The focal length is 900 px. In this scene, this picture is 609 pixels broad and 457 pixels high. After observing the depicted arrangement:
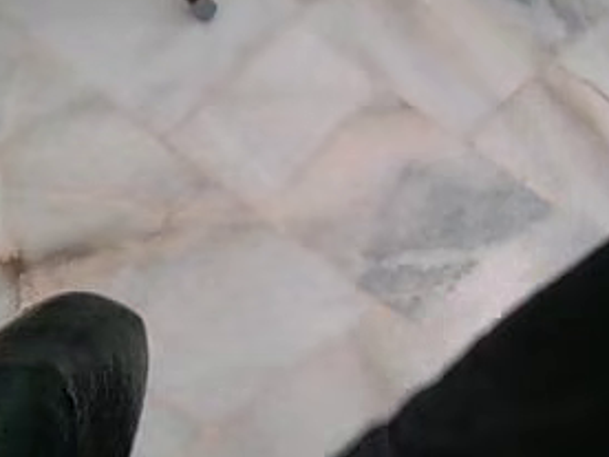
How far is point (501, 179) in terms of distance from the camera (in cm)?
96.5

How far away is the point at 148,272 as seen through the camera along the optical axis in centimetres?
84.8

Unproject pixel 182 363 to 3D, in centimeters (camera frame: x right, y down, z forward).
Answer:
(-10.8, 12.1, 80.1)

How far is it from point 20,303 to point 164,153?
212 millimetres

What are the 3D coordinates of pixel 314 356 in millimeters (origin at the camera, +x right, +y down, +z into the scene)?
(11, 119, 823)

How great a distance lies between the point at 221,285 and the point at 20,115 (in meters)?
0.28

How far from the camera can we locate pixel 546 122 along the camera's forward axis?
1019 mm

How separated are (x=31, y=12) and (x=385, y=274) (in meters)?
0.48

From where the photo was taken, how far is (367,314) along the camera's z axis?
0.85 m

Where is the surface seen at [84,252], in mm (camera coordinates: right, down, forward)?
(-203, 24, 850)

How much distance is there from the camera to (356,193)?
930 millimetres

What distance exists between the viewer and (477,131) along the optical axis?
1.00 meters

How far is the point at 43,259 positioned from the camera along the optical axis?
2.758 ft

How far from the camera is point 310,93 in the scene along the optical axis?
993mm

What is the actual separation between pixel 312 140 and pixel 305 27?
16.2 cm

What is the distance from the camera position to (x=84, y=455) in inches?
3.08
